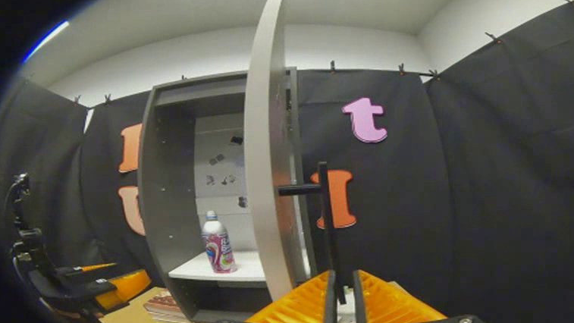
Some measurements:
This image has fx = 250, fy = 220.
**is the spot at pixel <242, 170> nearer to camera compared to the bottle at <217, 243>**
no

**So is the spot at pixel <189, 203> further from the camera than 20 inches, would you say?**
yes

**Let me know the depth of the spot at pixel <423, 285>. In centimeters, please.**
87.5 centimeters

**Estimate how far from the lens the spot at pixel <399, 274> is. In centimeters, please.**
90.3 centimeters

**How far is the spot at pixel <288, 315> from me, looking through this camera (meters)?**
0.081 meters

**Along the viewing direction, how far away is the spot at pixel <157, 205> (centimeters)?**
60.0 centimeters

